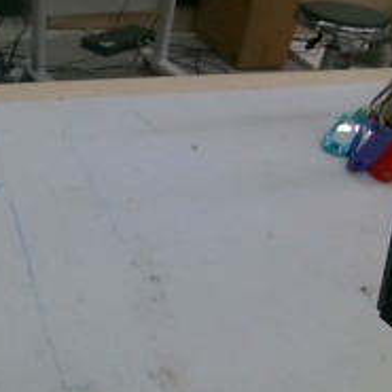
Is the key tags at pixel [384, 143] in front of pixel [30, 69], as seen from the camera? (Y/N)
Y
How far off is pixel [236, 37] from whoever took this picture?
239.6 cm
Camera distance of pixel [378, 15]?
171.2 cm
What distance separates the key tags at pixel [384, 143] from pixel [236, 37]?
216.0 cm
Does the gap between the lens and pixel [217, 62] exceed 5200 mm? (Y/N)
N
